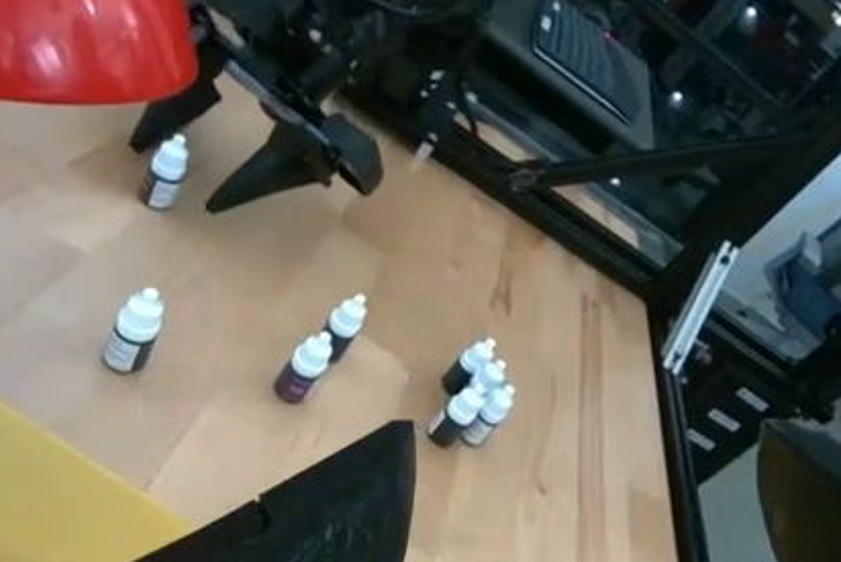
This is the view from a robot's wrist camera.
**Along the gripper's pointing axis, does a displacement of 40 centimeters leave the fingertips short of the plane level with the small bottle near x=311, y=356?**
no

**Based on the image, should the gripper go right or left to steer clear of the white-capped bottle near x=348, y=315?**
right

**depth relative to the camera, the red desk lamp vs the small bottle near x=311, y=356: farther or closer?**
closer

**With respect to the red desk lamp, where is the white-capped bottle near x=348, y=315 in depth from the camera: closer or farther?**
farther

